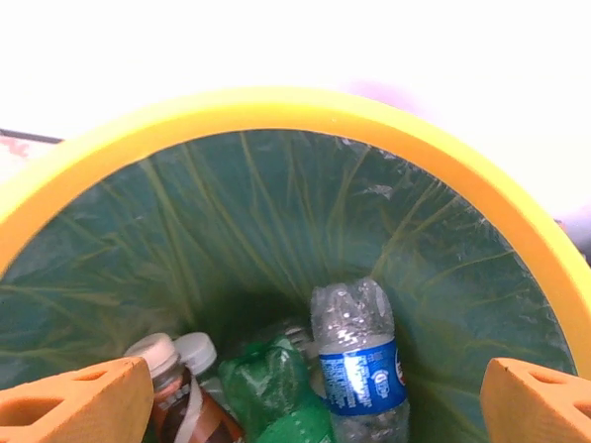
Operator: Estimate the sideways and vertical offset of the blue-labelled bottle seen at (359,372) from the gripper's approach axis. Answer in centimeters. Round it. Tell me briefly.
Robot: Go 3 cm to the right and 12 cm down.
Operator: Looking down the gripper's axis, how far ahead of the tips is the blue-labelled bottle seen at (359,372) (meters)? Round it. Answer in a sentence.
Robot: The blue-labelled bottle seen at (359,372) lies ahead of the gripper tips, along the gripper axis, by 0.12 m.
